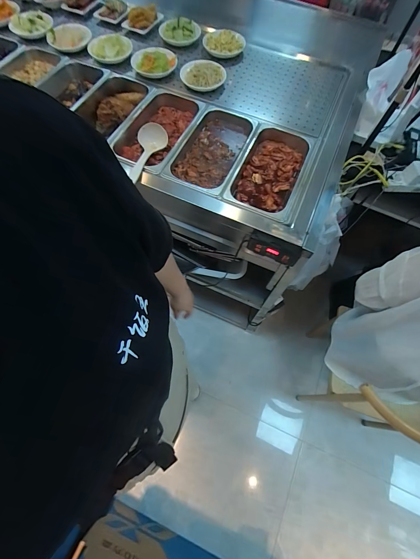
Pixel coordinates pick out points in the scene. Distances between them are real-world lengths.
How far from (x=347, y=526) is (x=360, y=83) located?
1.77 metres

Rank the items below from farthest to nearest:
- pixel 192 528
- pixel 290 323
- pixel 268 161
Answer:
1. pixel 290 323
2. pixel 192 528
3. pixel 268 161

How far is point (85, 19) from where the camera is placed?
96.4cm

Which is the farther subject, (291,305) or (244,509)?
(291,305)

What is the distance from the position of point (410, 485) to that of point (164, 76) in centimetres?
191.4

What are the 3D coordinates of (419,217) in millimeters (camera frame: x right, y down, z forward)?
(690, -206, 887)

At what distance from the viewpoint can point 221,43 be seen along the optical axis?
0.89 m

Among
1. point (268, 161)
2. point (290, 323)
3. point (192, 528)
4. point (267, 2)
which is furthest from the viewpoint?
point (290, 323)

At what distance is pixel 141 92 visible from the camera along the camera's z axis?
854mm

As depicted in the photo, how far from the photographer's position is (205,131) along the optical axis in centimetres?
81.1

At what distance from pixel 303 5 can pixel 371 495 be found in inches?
83.35

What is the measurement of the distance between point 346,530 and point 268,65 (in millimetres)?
1890

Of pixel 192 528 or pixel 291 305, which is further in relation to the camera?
pixel 291 305

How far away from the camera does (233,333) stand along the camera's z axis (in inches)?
55.24

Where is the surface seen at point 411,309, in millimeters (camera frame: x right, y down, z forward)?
(500, 75, 666)

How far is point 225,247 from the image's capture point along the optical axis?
78.9 centimetres

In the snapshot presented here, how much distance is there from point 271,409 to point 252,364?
22.3cm

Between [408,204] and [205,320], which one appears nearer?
[408,204]

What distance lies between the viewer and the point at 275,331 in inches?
59.07

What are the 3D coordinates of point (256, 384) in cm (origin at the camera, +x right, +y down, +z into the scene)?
(23.2, 52.2, 133.8)

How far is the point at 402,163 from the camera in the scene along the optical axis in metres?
0.87

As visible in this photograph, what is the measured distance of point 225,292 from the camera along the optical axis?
1079 mm

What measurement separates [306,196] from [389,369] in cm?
57.4
